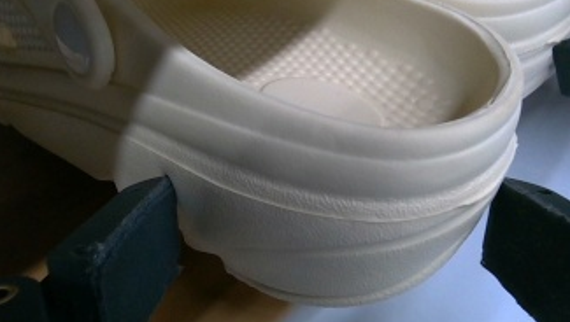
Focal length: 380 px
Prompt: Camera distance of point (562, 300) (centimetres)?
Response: 7 centimetres

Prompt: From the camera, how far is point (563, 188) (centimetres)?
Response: 17 centimetres

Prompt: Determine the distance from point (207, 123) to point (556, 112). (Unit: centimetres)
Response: 21 centimetres

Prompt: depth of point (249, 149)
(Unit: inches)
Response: 3 inches

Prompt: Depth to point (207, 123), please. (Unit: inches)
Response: 3 inches

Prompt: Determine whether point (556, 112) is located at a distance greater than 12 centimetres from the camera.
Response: yes

